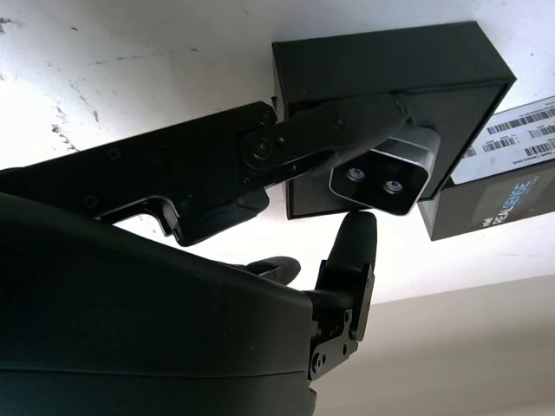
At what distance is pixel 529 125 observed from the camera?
192 millimetres

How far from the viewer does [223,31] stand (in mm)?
131

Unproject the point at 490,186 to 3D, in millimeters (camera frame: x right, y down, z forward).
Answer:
(120, -13, 198)

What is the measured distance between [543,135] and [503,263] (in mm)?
445

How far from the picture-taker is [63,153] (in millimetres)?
178

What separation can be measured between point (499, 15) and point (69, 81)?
182 mm

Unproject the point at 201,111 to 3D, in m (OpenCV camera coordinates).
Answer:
(-0.040, -0.047, 0.165)

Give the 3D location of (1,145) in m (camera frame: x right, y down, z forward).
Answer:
(-0.140, -0.032, 0.167)

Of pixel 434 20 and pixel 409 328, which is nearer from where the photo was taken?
pixel 434 20

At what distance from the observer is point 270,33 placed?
0.441ft

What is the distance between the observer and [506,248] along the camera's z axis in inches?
18.58

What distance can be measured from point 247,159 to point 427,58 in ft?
0.293

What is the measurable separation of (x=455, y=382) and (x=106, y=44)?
2.440 feet

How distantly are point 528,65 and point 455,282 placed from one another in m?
0.541

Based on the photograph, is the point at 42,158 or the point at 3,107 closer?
the point at 3,107

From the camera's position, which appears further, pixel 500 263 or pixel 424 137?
pixel 500 263

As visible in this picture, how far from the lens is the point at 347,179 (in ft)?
0.504

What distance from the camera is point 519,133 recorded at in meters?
0.192

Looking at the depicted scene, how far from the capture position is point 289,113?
0.402ft

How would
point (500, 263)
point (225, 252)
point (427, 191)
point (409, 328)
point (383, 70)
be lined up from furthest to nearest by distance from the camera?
point (409, 328)
point (500, 263)
point (225, 252)
point (427, 191)
point (383, 70)

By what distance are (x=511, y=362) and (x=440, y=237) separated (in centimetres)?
56.2

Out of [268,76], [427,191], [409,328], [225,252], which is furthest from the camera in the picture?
[409,328]

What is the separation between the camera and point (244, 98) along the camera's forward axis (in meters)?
0.162
